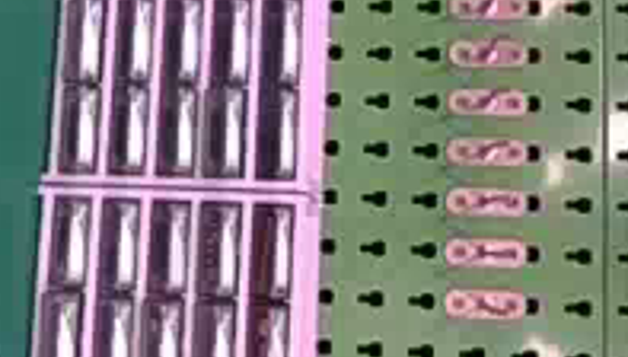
From where the picture was taken, the spot at pixel [170, 97] is about 23 inches away.
Between the spot at pixel [122, 160] and the spot at pixel [613, 215], the greater distance from the camera belongs to the spot at pixel [613, 215].
The actual distance between the spot at pixel [613, 215] and the spot at pixel [272, 269] is close to 14 inches.
The spot at pixel [623, 247] is at a depth of 26 inches.
